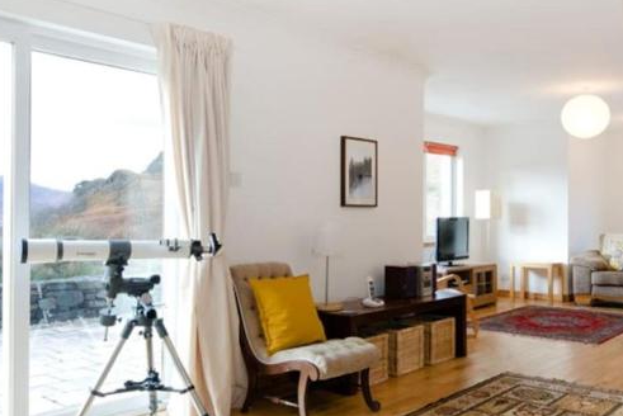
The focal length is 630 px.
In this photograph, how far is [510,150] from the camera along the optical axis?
354 inches

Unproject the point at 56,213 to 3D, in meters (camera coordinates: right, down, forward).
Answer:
(-1.35, 0.03, 3.32)

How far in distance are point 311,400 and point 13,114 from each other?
240 centimetres

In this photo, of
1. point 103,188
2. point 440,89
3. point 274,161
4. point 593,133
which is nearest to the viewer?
point 103,188

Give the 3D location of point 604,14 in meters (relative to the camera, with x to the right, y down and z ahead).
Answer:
(1.90, -1.25, 4.11)

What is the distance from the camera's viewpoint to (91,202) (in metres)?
3.49

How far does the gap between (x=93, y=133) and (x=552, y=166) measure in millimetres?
6755

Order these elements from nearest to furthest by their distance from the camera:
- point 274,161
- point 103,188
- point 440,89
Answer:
1. point 103,188
2. point 274,161
3. point 440,89

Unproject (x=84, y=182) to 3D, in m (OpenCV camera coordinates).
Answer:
(-1.26, -0.14, 3.46)

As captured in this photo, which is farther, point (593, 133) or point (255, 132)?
point (593, 133)

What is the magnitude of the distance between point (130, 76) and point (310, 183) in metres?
1.46

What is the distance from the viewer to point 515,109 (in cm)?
771

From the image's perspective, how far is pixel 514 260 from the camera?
351 inches

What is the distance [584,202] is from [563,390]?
17.7 ft

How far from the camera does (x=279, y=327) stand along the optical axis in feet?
11.9

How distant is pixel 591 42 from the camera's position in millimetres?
4792

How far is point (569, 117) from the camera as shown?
198 inches

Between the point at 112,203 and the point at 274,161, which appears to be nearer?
the point at 112,203

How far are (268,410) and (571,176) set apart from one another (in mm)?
6268

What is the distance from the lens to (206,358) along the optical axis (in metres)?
3.50

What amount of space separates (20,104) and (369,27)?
2.37 meters

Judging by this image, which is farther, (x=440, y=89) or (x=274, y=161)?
(x=440, y=89)

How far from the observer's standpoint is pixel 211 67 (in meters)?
3.67
